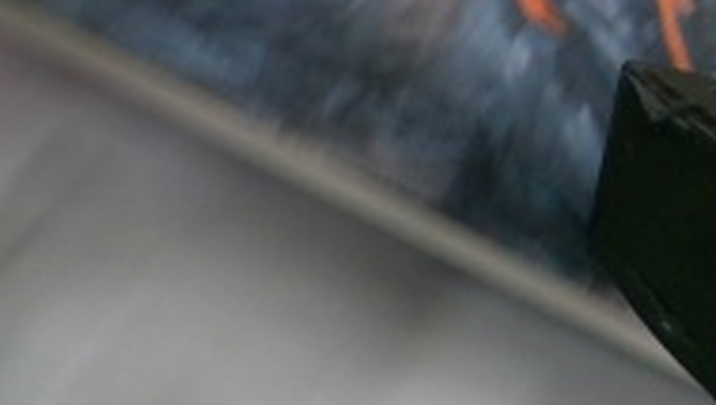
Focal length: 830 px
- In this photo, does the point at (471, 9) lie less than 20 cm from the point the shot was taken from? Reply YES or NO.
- YES.
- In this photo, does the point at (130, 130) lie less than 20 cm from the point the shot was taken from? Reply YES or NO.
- YES.
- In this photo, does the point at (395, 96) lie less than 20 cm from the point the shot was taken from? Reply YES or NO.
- YES.
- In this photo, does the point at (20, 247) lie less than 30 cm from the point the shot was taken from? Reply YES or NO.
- YES.
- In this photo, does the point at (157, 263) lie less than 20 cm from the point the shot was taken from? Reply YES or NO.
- YES.
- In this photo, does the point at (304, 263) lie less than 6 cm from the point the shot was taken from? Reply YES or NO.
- NO.
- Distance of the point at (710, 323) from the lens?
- Somewhere near 8.7 cm.
